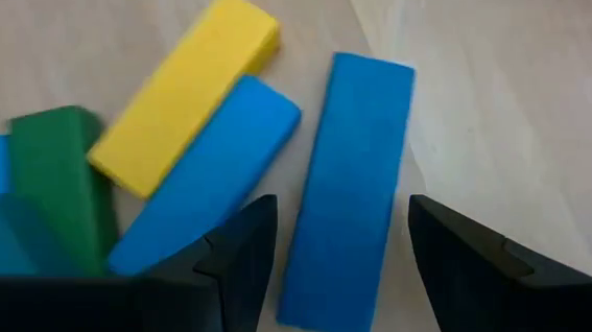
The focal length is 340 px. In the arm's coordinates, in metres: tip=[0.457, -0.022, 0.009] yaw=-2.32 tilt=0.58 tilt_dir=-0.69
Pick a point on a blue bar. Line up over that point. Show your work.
Blue bar: at (351, 169)
Spot straight below the gripper: (344, 206)
Error right in the image ≈ 0.002 m
Error up in the image ≈ 0.011 m
Image right, in the arm's axes = (cos(yaw), sin(yaw)) = (cos(-2.32), sin(-2.32)) = (-0.681, -0.732)
Image up, in the arm's axes = (-sin(yaw), cos(yaw)) = (0.732, -0.681)
Move = error right × image right + error up × image up = 0.002 × (-0.681, -0.732) + 0.011 × (0.732, -0.681) = (0.007, -0.009) m
New position = tip + move = (0.457, -0.022) + (0.007, -0.009) = (0.464, -0.031) m
Length of the move = √(0.007² + (-0.009)²) = 0.011 m
Lined up before moving (within 0.02 m)? 0.011 < 0.02, so yes
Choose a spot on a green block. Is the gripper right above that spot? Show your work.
Green block: at (60, 183)
Spot straight below the gripper: (344, 206)
Error right in the image ≈ -0.090 m
Error up in the image ≈ 0.006 m
Image right, in the arm's axes = (cos(yaw), sin(yaw)) = (cos(-2.32), sin(-2.32)) = (-0.681, -0.732)
Image up, in the arm's axes = (-sin(yaw), cos(yaw)) = (0.732, -0.681)
Move = error right × image right + error up × image up = -0.090 × (-0.681, -0.732) + 0.006 × (0.732, -0.681) = (0.066, 0.062) m
New position = tip + move = (0.457, -0.022) + (0.066, 0.062) = (0.523, 0.040) m
Length of the move = √(0.066² + 0.062²) = 0.091 m
Lined up (within 0.02 m)? 0.091 ≥ 0.02, so no
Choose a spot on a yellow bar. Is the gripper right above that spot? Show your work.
Yellow bar: at (185, 89)
Spot straight below the gripper: (344, 206)
Error right in the image ≈ -0.052 m
Error up in the image ≈ 0.037 m
Image right, in the arm's axes = (cos(yaw), sin(yaw)) = (cos(-2.32), sin(-2.32)) = (-0.681, -0.732)
Image up, in the arm's axes = (-sin(yaw), cos(yaw)) = (0.732, -0.681)
Move = error right × image right + error up × image up = -0.052 × (-0.681, -0.732) + 0.037 × (0.732, -0.681) = (0.062, 0.013) m
New position = tip + move = (0.457, -0.022) + (0.062, 0.013) = (0.519, -0.009) m
Length of the move = √(0.062² + 0.013²) = 0.063 m
Lined up (within 0.02 m)? 0.063 ≥ 0.02, so no
